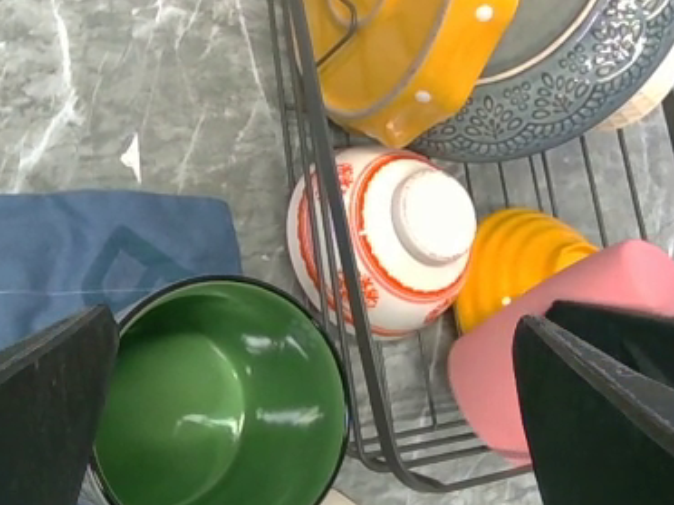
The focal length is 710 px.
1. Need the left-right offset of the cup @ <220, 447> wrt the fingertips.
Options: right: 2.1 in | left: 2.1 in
left: 2.1 in
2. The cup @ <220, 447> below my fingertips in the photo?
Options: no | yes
yes
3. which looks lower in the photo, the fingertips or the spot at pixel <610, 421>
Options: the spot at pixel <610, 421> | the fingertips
the spot at pixel <610, 421>
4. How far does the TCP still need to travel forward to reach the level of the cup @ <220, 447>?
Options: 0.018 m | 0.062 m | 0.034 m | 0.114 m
0.062 m
